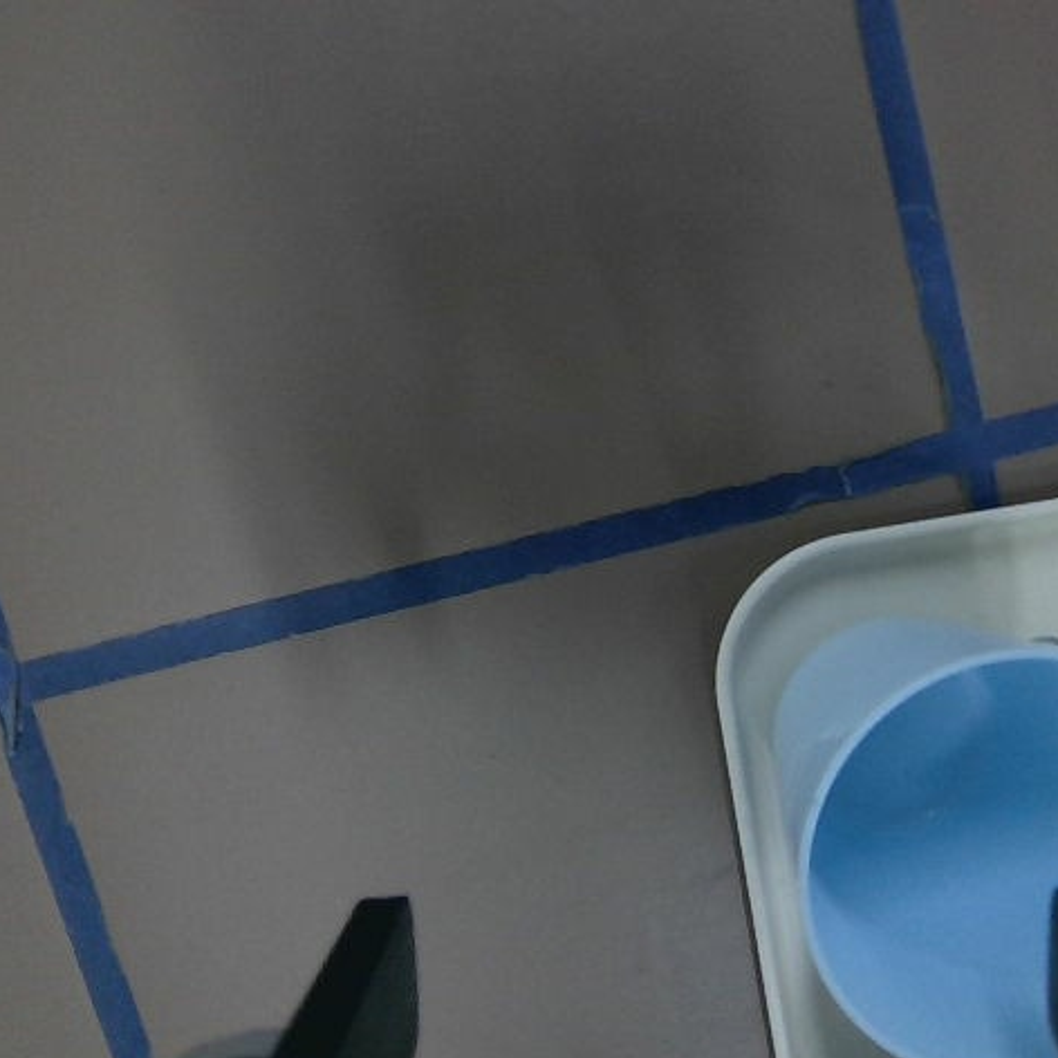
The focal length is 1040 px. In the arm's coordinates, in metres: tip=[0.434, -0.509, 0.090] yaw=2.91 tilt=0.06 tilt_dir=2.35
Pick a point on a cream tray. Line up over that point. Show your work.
Cream tray: pixel (747, 740)
Spot straight below the gripper: (678, 729)
Gap right in the image ≈ 0.016 m
Gap up in the image ≈ -0.002 m
Image right, in the arm's axes = (cos(yaw), sin(yaw)) = (cos(2.91), sin(2.91)) = (-0.973, 0.230)
Image up, in the arm's axes = (-sin(yaw), cos(yaw)) = (-0.230, -0.973)
Move = gap right * image right + gap up * image up = 0.016 * (-0.973, 0.230) + (-0.002) * (-0.230, -0.973) = (-0.015, 0.006) m
Target = tip + move = (0.434, -0.509) + (-0.015, 0.006) = (0.419, -0.503) m
Length of the move = sqrt((-0.015)^2 + 0.006^2) = 0.016 m
Lined up to begin with (within 0.02 m)? 0.016 < 0.02, so yes
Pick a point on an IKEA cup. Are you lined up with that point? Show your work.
IKEA cup: pixel (1014, 870)
Spot straight below the gripper: (678, 729)
Gap right in the image ≈ 0.077 m
Gap up in the image ≈ -0.031 m
Image right, in the arm's axes = (cos(yaw), sin(yaw)) = (cos(2.91), sin(2.91)) = (-0.973, 0.230)
Image up, in the arm's axes = (-sin(yaw), cos(yaw)) = (-0.230, -0.973)
Move = gap right * image right + gap up * image up = 0.077 * (-0.973, 0.230) + (-0.031) * (-0.230, -0.973) = (-0.068, 0.048) m
Target = tip + move = (0.434, -0.509) + (-0.068, 0.048) = (0.366, -0.461) m
Length of the move = sqrt((-0.068)^2 + 0.048^2) = 0.083 m
Lined up (within 0.02 m)? 0.083 >= 0.02, so no
